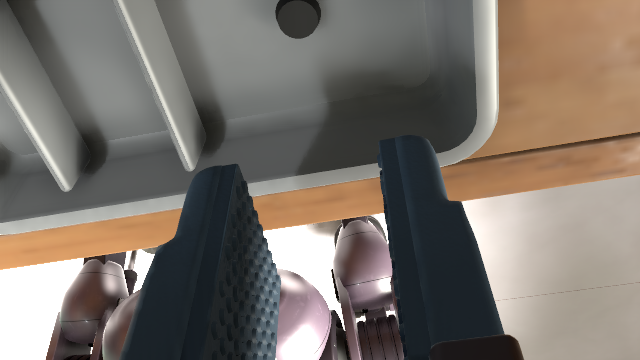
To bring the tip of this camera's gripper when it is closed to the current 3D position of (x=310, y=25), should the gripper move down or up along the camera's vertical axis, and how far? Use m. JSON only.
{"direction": "up", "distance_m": 0.048}

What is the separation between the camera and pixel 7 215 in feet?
0.567

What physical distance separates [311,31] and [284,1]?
10mm

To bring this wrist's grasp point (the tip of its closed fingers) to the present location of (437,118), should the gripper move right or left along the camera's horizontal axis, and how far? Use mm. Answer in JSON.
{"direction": "right", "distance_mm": 32}

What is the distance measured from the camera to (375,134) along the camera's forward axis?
165 millimetres

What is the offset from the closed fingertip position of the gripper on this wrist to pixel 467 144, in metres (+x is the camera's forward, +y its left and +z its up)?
(0.024, -0.038, 0.018)

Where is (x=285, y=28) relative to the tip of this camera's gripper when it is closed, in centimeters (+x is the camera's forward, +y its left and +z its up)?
(2.1, 1.0, 4.8)

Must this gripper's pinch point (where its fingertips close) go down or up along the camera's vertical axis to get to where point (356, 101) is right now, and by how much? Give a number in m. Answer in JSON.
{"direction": "up", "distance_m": 0.031}

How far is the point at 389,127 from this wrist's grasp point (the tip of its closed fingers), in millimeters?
46

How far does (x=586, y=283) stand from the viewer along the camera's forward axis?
4.658 feet

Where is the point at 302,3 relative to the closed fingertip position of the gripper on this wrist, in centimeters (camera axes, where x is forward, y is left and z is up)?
(1.7, 0.5, 5.3)

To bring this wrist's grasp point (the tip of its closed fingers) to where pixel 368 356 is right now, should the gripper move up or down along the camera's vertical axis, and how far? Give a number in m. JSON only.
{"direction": "down", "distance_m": 0.207}

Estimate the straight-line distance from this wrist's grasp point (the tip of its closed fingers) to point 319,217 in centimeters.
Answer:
7.6

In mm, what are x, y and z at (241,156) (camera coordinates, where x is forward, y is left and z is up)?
(170, 23, 7)

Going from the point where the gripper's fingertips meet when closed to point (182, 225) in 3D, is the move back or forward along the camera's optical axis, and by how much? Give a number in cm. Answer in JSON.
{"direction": "back", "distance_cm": 2.3}

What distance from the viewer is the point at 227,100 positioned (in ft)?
0.563

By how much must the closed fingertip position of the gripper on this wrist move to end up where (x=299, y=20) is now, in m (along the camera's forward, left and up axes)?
(0.020, 0.006, 0.050)

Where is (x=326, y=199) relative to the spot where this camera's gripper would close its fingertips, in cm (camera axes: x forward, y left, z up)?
(7.1, -0.1, 0.2)

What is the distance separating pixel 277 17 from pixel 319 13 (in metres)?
0.011
